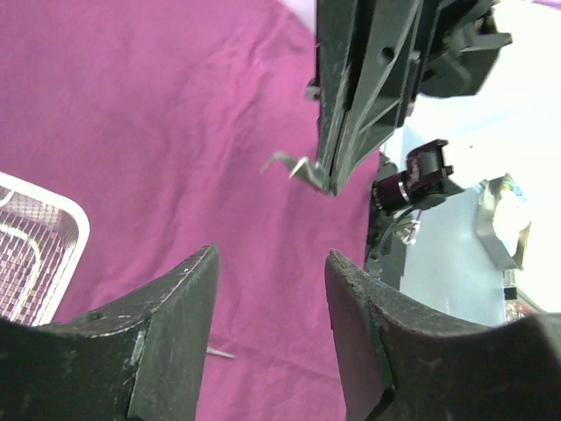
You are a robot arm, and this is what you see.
[request] What left-right shift would put the TCP in line with the large purple cloth @ (146, 110)? In millimetres, please. Tell me briefly.
[reply] Something like 147 mm to the left.
[request] How far away along the pointing direction is the large purple cloth @ (146, 110) from the gripper fingertips? In millimetres, please. Tell me briefly.
[reply] Roughly 263 mm ahead of the tips.
